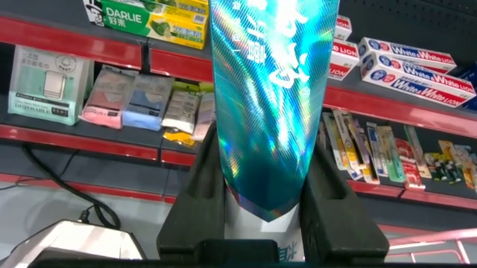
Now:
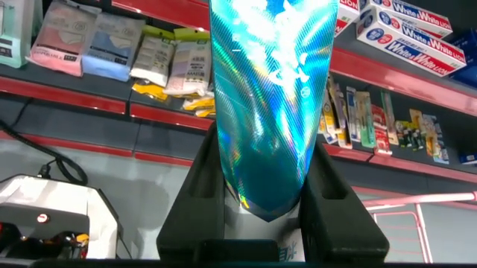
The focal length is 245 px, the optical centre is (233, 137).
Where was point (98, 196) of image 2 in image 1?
[130, 240]
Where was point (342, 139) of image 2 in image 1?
[368, 175]
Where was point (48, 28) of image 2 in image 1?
[96, 91]
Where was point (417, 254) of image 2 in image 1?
out of view
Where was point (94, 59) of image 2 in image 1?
[132, 113]
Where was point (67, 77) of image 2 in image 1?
[109, 130]
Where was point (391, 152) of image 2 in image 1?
[424, 187]
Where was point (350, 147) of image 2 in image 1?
[378, 182]
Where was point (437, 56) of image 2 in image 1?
[444, 89]
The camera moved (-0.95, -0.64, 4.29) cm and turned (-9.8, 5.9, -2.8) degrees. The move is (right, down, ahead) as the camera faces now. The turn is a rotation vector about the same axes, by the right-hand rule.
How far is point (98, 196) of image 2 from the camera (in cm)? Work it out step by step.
Match in image 1: (130, 240)
Lens distortion: small
With the camera's turn undone = (130, 240) rotated by (9.8, -5.9, 2.8) degrees = (101, 192)
Shift in y = 192 - 196 = -4 px, too small to triangulate
Depth by eye: about 86.5 cm
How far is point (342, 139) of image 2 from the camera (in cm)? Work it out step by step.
Match in image 1: (368, 175)
Lens distortion: small
With the camera's turn undone = (368, 175) rotated by (9.8, -5.9, 2.8) degrees = (334, 138)
Shift in x = 334 - 342 = -8 px, too small to triangulate
Depth by eye: about 89.8 cm
